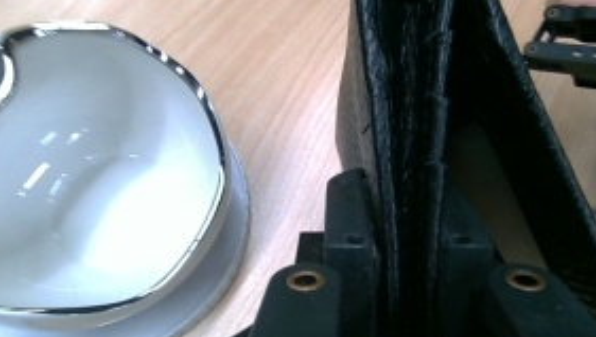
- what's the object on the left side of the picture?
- it's a white cup or bowl with a shiny metallic rim.
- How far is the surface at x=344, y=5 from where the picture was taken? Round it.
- Roughly 37cm
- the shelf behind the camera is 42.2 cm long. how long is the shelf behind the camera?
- the shelf is 42.2 cm long.
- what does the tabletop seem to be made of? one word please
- wood
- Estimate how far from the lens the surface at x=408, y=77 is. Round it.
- Roughly 9cm
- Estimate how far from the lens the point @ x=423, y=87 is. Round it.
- Roughly 9cm
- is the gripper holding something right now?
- yes, it's gripping something black between its fingers.
